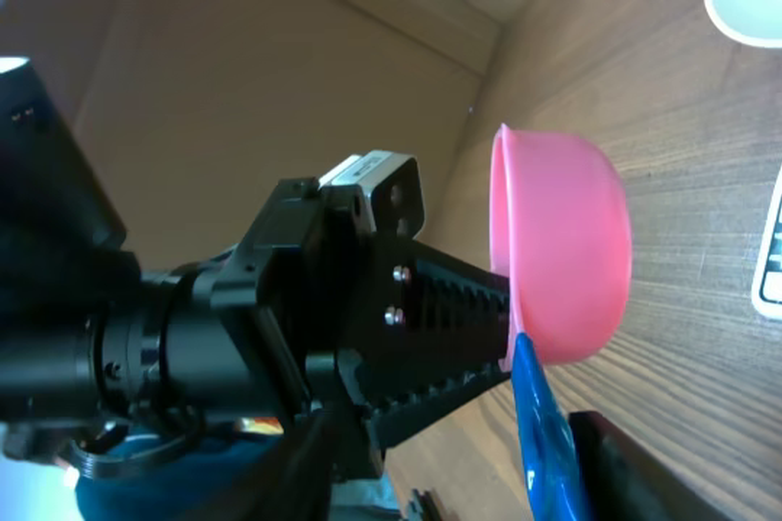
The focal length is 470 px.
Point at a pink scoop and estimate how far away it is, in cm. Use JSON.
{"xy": [558, 207], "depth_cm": 11.5}
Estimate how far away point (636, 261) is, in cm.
33.0
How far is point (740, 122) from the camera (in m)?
0.286
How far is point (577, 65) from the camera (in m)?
0.531
